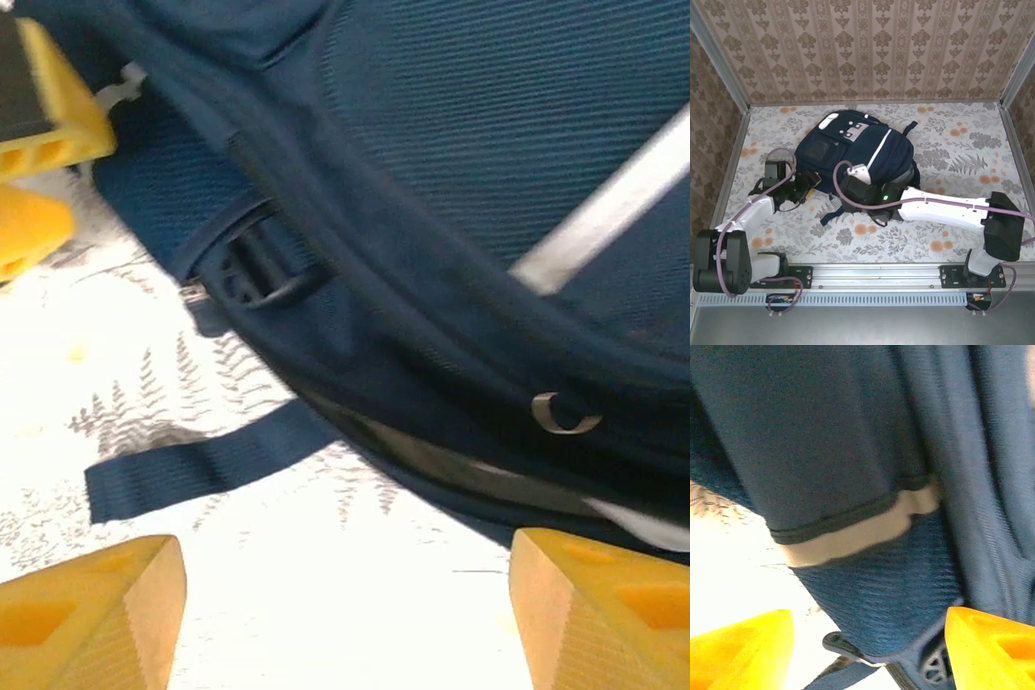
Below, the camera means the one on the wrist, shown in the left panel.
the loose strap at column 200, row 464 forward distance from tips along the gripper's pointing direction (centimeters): 12.7
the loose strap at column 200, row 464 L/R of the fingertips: left
